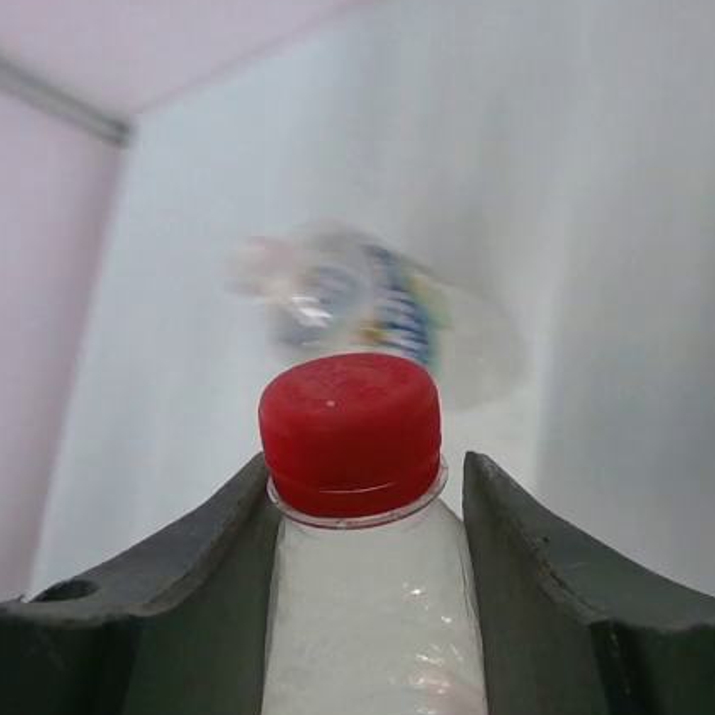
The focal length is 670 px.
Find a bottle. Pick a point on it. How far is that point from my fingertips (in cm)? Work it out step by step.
Where the fingertips would meet: pixel (375, 465), depth ~ 14.9 cm
Bottle: pixel (376, 698), depth ~ 11.8 cm
Forward = object depth - fingertip depth = 11.8 - 14.9 = -3.1 cm
Right of the fingertips ~ 0.0 cm
Down from the fingertips ~ 3.8 cm
Distance = sqrt(forward**2 + right**2 + down**2) = sqrt((-3.1)**2 + 0.0**2 + 3.8**2) = 4.9 cm
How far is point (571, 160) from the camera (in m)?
0.425
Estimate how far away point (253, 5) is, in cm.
63.9
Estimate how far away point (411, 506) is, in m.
0.117
